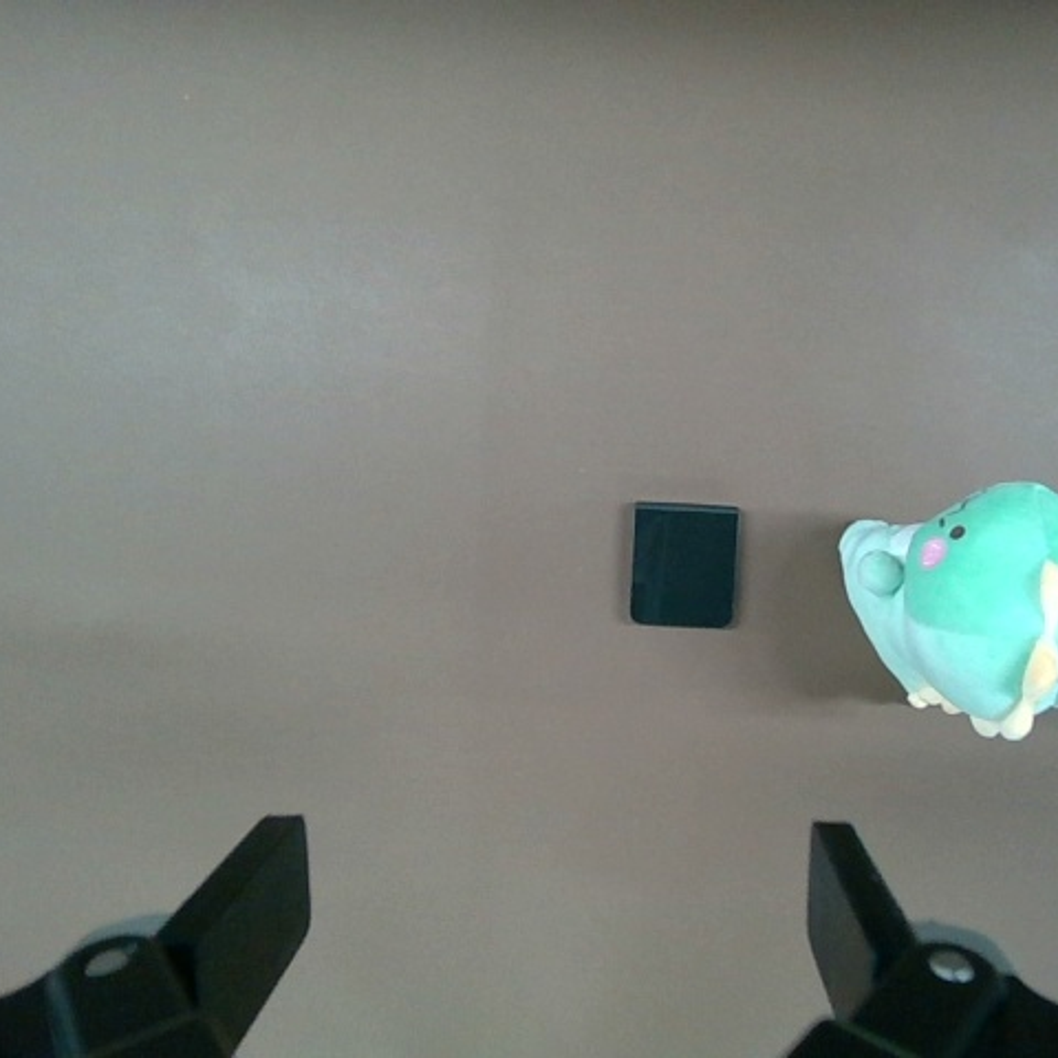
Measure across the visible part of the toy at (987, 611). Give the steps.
Actual span ≈ 12.2 cm
Edge pixels: (959, 503), (1020, 736)
Span in pixels = √((1020 − 959)² + (736 − 503)²) = 241 px
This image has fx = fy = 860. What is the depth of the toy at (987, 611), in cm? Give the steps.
Distance from the camera = focal length × actual span ÷ span in pixels = 860 × 12.2 ÷ 241 = 43.5 cm
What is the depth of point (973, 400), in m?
0.582
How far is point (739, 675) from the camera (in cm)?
60.7
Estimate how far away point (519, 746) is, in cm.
61.9
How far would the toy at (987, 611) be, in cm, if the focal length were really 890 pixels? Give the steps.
Distance from the camera = focal length × actual span ÷ span in pixels = 890 × 12.2 ÷ 241 = 45.1 cm
